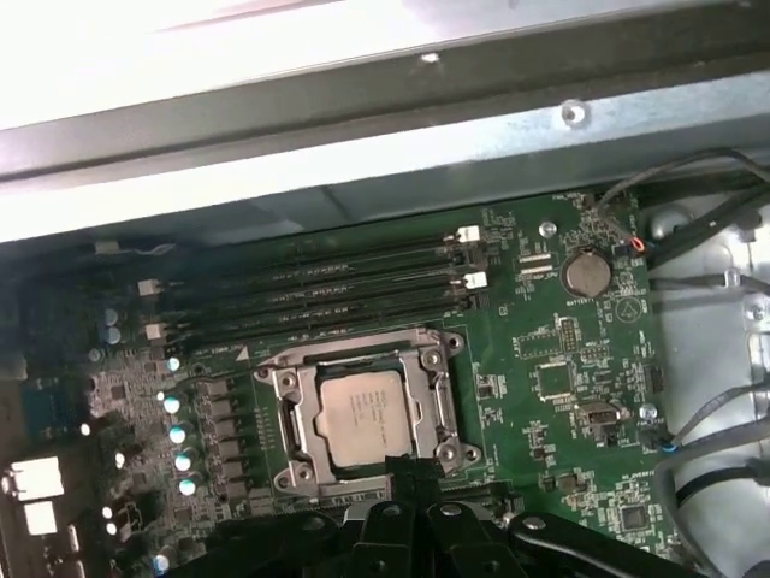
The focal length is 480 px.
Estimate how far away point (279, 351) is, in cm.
23.6
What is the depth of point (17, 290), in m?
0.207
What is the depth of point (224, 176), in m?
0.082
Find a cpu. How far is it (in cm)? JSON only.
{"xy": [363, 420], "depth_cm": 22.8}
